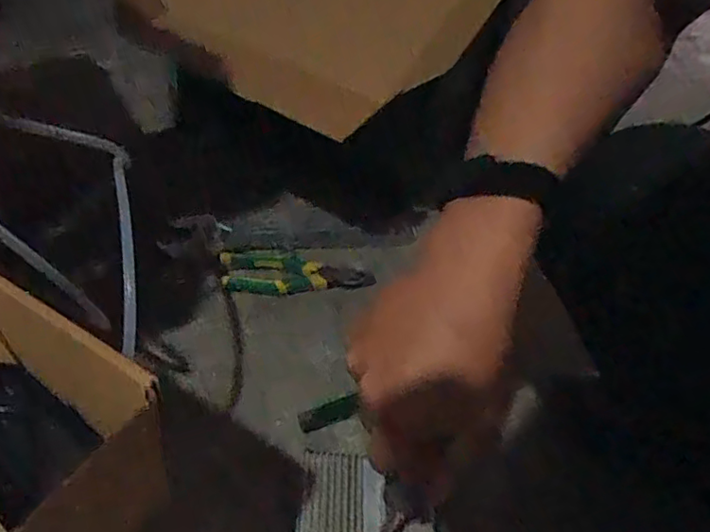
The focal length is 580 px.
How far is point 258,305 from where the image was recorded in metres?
0.711

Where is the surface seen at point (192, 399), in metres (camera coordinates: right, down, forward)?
(-0.177, 0.145, 0.612)

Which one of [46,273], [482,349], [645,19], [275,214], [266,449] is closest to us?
[482,349]

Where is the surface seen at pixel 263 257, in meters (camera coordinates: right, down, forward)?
(-0.124, -0.011, 0.770)

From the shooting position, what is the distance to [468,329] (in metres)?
0.314

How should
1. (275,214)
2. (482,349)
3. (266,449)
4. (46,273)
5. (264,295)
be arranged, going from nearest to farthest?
(482,349), (46,273), (266,449), (264,295), (275,214)

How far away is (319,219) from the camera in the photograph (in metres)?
0.839

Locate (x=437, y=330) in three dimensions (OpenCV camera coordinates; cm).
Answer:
(4.3, 3.4, 31.4)

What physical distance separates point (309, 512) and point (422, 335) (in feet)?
0.878

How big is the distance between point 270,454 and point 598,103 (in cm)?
41.5

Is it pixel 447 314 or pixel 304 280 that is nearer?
pixel 447 314

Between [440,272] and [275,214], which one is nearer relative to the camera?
[440,272]

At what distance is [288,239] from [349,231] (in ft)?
0.288

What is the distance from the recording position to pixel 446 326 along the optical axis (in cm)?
31.4

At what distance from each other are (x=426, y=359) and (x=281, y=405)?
1.153 feet

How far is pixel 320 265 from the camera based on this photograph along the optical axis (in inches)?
30.27

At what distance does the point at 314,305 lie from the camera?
0.732 m

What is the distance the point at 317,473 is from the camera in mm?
520

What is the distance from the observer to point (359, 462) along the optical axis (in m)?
0.527

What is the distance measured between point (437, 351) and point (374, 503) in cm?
25.2

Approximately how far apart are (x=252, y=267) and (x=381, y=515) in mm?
367

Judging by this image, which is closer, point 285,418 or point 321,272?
point 285,418

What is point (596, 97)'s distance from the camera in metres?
0.378
